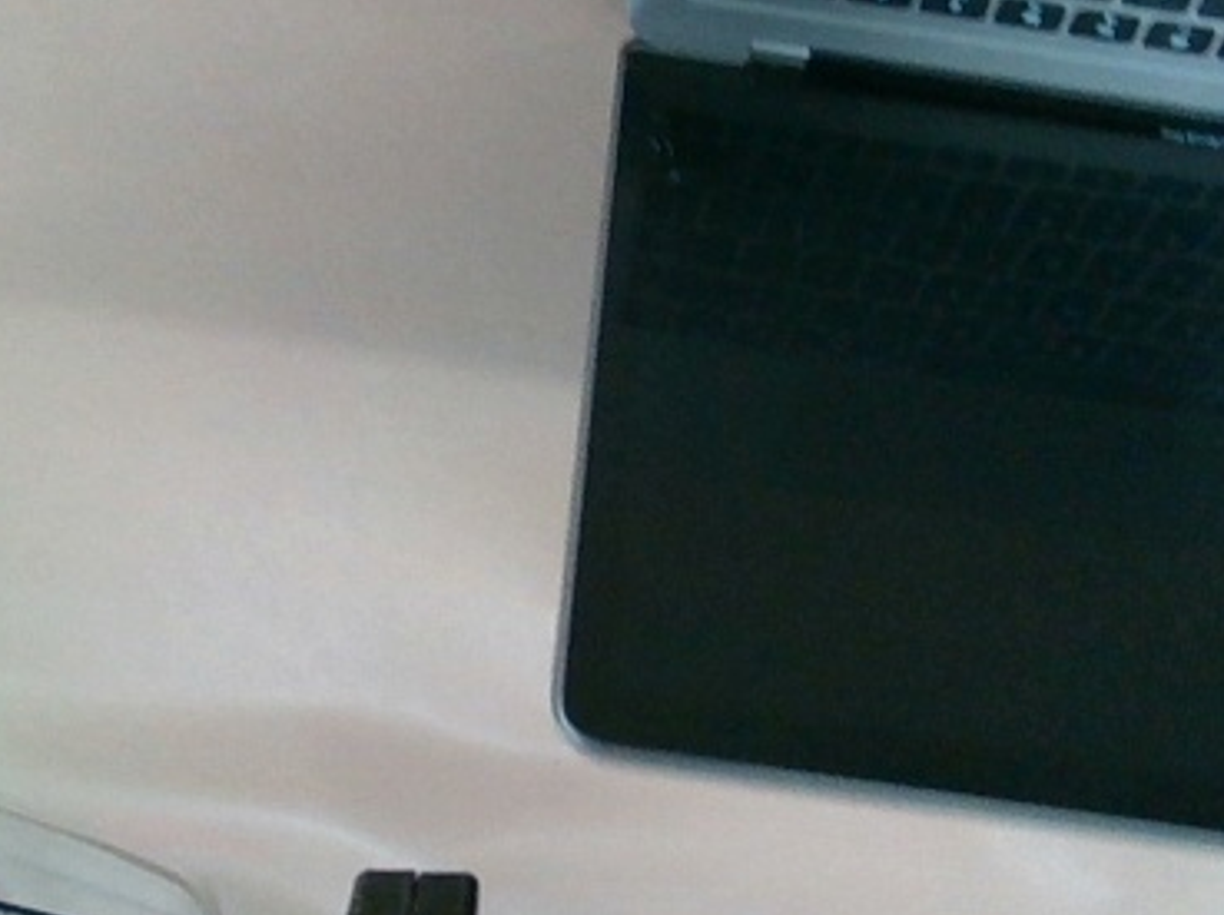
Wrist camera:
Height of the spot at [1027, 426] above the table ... 119 millimeters
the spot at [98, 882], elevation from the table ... 0 millimeters
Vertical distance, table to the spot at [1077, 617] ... 165 millimeters
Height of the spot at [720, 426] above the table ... 132 millimeters
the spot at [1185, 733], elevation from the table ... 186 millimeters
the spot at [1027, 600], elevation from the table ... 163 millimeters
